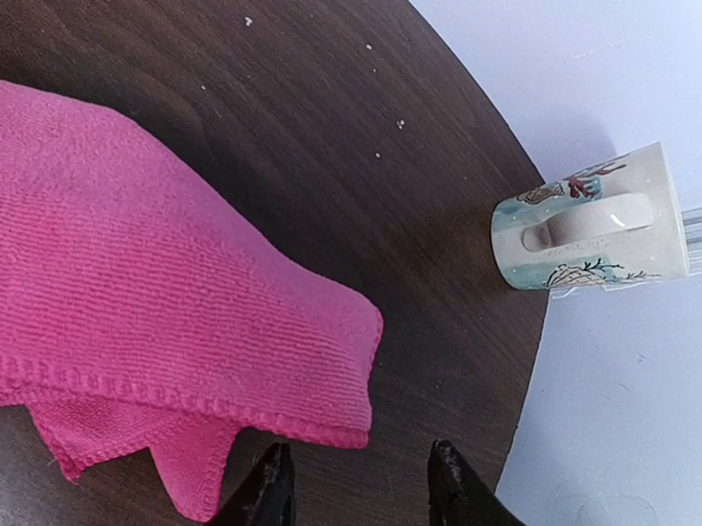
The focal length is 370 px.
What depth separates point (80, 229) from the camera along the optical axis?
0.061m

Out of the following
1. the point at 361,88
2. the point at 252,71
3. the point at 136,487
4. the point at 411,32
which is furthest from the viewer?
the point at 411,32

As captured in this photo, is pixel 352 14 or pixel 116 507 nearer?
pixel 116 507

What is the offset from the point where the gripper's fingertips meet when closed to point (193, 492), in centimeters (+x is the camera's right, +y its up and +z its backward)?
(-5.6, -2.3, -0.7)

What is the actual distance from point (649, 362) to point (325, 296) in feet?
1.087

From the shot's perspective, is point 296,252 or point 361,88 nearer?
point 296,252

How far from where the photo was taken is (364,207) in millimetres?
195

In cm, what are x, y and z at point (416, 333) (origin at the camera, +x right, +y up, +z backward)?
(3.4, -4.1, -20.5)

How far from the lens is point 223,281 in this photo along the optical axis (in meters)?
0.079

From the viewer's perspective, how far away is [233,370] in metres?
0.074

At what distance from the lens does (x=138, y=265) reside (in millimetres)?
67

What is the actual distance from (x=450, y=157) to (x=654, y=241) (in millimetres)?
149

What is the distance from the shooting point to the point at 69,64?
0.357ft

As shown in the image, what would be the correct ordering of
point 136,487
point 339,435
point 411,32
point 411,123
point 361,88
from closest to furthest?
point 339,435 < point 136,487 < point 361,88 < point 411,123 < point 411,32

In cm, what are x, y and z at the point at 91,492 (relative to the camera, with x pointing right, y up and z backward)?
(-9.8, -8.6, -9.4)

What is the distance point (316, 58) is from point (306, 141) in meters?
0.057

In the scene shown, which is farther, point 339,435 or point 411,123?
point 411,123

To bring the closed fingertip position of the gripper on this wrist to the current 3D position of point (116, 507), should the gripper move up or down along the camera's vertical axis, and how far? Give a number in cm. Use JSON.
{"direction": "down", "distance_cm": 3.9}

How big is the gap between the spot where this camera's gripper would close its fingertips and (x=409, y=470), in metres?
0.119

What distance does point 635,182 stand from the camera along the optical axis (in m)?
0.173

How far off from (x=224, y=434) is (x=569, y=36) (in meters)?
0.340

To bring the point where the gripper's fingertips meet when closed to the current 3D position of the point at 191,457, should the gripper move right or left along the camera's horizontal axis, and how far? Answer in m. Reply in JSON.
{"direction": "left", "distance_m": 0.055}

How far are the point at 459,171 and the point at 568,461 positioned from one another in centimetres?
26.9

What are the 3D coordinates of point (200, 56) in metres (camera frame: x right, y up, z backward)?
(-0.074, 0.097, -0.148)

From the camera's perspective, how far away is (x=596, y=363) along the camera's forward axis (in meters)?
0.303

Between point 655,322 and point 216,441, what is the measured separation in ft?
1.244

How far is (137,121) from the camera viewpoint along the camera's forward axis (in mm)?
128
